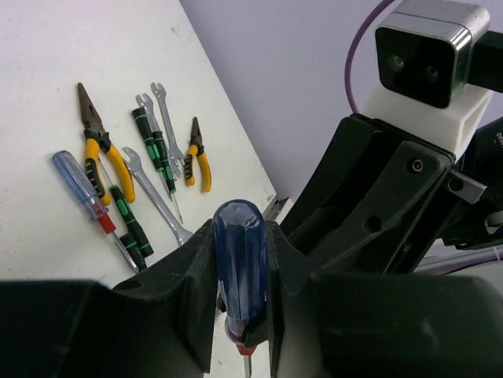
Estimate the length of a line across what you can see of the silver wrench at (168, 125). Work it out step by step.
Physical span ≈ 14.0 cm
Edges: (156, 84), (179, 159)
Span in pixels = √((179 − 156)² + (159 − 84)²) = 78 px
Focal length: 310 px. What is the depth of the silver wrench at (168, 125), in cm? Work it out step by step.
Depth = focal length × physical span / span in pixels = 310 × 14.0 / 78 = 55.6 cm
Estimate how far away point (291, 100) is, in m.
0.771
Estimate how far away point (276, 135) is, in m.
0.813
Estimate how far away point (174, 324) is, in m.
0.064
